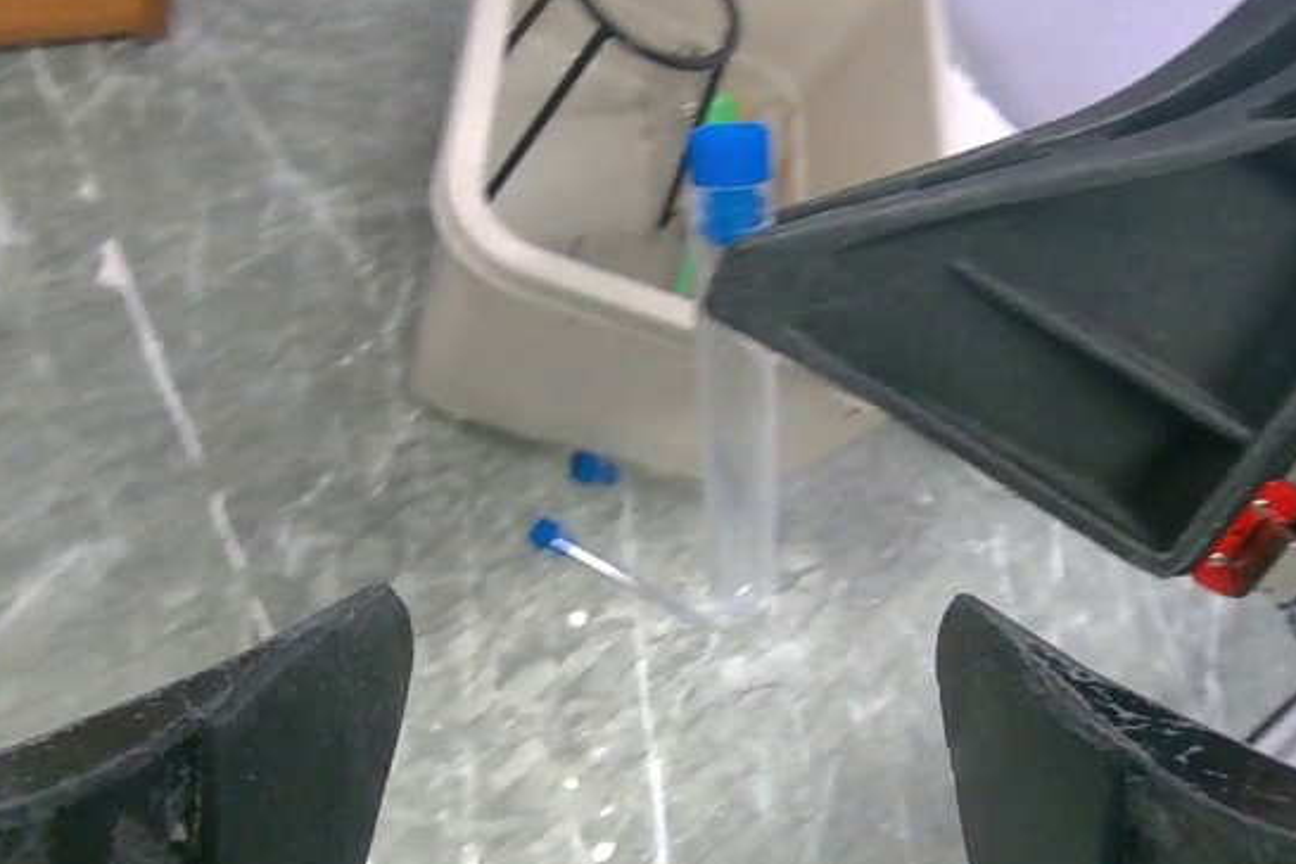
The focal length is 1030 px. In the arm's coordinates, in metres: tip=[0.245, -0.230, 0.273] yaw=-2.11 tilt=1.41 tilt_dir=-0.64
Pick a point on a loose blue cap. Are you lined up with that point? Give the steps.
Loose blue cap: at (592, 468)
Spot straight below the gripper: (313, 850)
Gap right in the picture ~ 0.088 m
Gap up in the picture ~ 0.170 m
Picture right, in the arm's axes = (cos(yaw), sin(yaw)) = (cos(-2.11), sin(-2.11)) = (-0.513, -0.858)
Picture up, in the arm's axes = (-sin(yaw), cos(yaw)) = (0.858, -0.513)
Move = gap right * picture right + gap up * picture up = 0.088 * (-0.513, -0.858) + 0.170 * (0.858, -0.513) = (0.101, -0.163) m
Goal = tip + move = (0.245, -0.230) + (0.101, -0.163) = (0.346, -0.393) m
Length of the move = sqrt(0.101**2 + (-0.163)**2) = 0.192 m
Lined up (within 0.02 m)? 0.192 >= 0.02, so no
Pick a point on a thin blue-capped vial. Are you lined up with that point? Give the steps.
Thin blue-capped vial: at (606, 570)
Spot straight below the gripper: (313, 850)
Gap right in the picture ~ 0.101 m
Gap up in the picture ~ 0.126 m
Picture right, in the arm's axes = (cos(yaw), sin(yaw)) = (cos(-2.11), sin(-2.11)) = (-0.513, -0.858)
Picture up, in the arm's axes = (-sin(yaw), cos(yaw)) = (0.858, -0.513)
Move = gap right * picture right + gap up * picture up = 0.101 * (-0.513, -0.858) + 0.126 * (0.858, -0.513) = (0.056, -0.151) m
Goal = tip + move = (0.245, -0.230) + (0.056, -0.151) = (0.301, -0.381) m
Length of the move = sqrt(0.056**2 + (-0.151)**2) = 0.161 m
Lined up (within 0.02 m)? 0.161 >= 0.02, so no
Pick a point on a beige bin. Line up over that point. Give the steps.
Beige bin: at (563, 364)
Spot straight below the gripper: (313, 850)
Gap right in the picture ~ 0.043 m
Gap up in the picture ~ 0.166 m
Picture right, in the arm's axes = (cos(yaw), sin(yaw)) = (cos(-2.11), sin(-2.11)) = (-0.513, -0.858)
Picture up, in the arm's axes = (-sin(yaw), cos(yaw)) = (0.858, -0.513)
Move = gap right * picture right + gap up * picture up = 0.043 * (-0.513, -0.858) + 0.166 * (0.858, -0.513) = (0.120, -0.122) m
Goal = tip + move = (0.245, -0.230) + (0.120, -0.122) = (0.365, -0.352) m
Length of the move = sqrt(0.120**2 + (-0.122)**2) = 0.171 m
Lined up to begin with (within 0.02 m)? 0.171 >= 0.02, so no
